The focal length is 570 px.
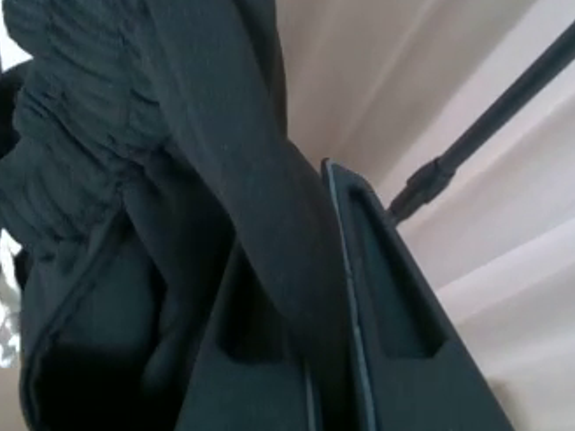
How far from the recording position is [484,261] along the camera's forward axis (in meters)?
0.982

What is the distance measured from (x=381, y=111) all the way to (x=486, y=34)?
0.239 metres

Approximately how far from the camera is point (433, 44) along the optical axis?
0.764 metres

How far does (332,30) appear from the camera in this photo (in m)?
0.850

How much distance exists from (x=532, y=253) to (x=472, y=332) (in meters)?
0.294

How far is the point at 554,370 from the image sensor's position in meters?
1.054

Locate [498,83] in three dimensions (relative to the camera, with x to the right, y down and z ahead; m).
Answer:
(0.275, -0.173, 0.737)

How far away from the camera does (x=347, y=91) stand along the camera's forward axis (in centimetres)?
93.0

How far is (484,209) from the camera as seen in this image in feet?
2.969

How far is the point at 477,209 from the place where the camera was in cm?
91.7

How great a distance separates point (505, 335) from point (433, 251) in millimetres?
213

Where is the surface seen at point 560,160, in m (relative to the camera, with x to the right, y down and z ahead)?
(0.363, -0.074, 0.755)

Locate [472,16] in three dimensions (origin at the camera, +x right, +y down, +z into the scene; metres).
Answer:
(0.229, -0.248, 0.699)

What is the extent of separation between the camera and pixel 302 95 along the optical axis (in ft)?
3.304

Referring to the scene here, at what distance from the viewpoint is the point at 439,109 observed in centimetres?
83.4
